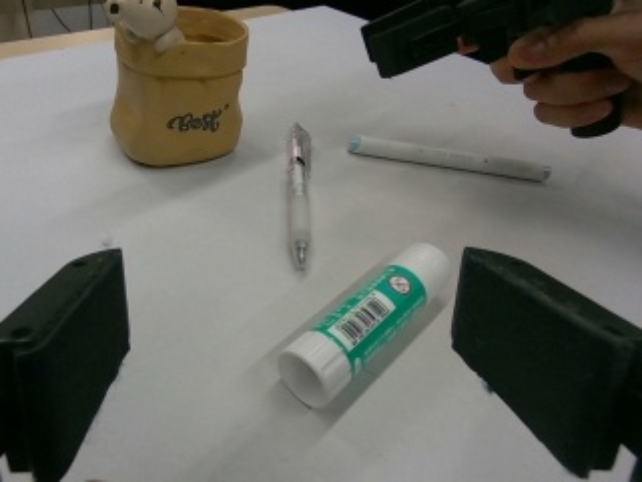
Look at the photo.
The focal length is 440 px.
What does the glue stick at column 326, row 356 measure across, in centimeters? 2.3 centimeters
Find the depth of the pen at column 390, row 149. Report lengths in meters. 0.312 meters from the camera.
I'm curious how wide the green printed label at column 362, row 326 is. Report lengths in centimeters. It's about 2.3 centimeters across.
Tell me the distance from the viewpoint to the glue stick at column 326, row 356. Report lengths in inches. That's 6.2 inches.
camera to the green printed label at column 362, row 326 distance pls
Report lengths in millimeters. 169 millimeters from the camera.
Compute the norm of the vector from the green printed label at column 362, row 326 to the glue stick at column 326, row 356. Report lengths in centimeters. It comes to 2.2 centimeters.
